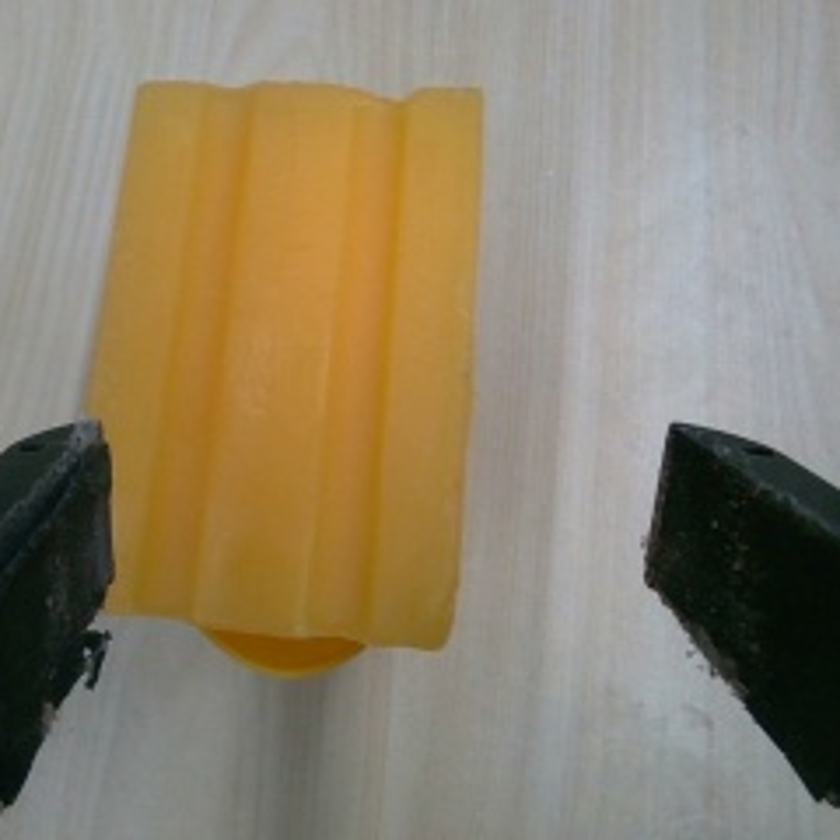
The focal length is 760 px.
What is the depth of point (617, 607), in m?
0.206
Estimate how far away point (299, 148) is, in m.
0.146
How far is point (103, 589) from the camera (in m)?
0.093
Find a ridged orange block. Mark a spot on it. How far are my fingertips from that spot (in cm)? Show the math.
Where the fingertips would meet: at (380, 470), depth ~ 11.4 cm
Ridged orange block: at (281, 386), depth ~ 13.7 cm
Forward = object depth - fingertip depth = 13.7 - 11.4 = 2.3 cm
Right of the fingertips ~ -1.6 cm
Down from the fingertips ~ -1.4 cm
Straight-line distance = sqrt(forward**2 + right**2 + down**2) = sqrt(2.3**2 + (-1.6)**2 + (-1.4)**2) = 3.1 cm
